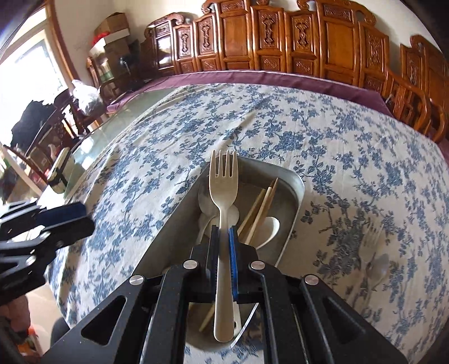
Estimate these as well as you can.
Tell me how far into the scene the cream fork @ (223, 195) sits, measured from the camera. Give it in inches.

5.7 inches.

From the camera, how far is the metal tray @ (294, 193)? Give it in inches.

8.1 inches from the camera.

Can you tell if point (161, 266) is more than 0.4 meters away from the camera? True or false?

False.

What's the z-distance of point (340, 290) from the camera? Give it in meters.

Maybe 0.141 meters.

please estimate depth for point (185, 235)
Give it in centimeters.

20.9 centimeters or so.

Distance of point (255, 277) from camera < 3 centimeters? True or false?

False.

